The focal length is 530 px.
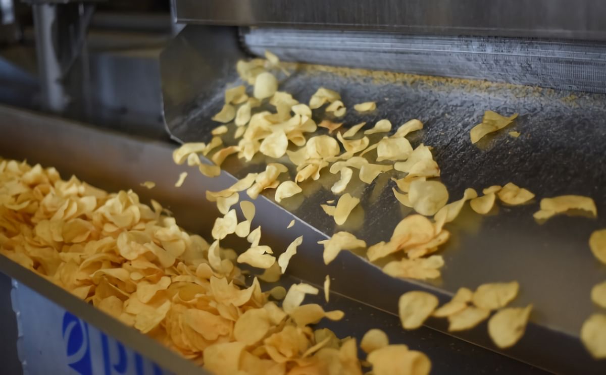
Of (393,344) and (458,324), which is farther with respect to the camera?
(393,344)

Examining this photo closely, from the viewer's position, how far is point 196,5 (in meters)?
1.32

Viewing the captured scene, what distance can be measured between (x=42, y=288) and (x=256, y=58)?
36.8 inches

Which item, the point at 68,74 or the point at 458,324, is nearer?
the point at 458,324

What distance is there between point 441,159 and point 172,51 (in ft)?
2.65

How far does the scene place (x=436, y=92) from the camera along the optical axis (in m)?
1.17

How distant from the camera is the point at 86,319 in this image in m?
0.74

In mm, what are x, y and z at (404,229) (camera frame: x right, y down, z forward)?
(167, 70, 879)

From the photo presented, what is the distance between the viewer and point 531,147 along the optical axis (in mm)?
936

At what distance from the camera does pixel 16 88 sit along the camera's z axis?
223cm

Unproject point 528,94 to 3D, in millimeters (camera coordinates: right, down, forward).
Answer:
(440, -181, 1040)

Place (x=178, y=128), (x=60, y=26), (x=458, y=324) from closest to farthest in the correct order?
(x=458, y=324) < (x=178, y=128) < (x=60, y=26)

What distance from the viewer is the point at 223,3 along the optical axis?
1.26 metres

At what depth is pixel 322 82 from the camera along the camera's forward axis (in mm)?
1376

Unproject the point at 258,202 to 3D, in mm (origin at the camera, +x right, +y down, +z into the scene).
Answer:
(-94, 31, 1123)

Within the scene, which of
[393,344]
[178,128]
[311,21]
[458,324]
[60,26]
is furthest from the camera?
[60,26]

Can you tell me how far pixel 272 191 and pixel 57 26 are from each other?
121 cm

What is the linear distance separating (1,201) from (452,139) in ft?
3.75

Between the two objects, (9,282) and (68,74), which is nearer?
(9,282)

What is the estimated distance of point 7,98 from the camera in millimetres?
2182

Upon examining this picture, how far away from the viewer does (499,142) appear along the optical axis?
975mm

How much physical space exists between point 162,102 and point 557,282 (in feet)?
3.49

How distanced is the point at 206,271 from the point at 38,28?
1.26 meters
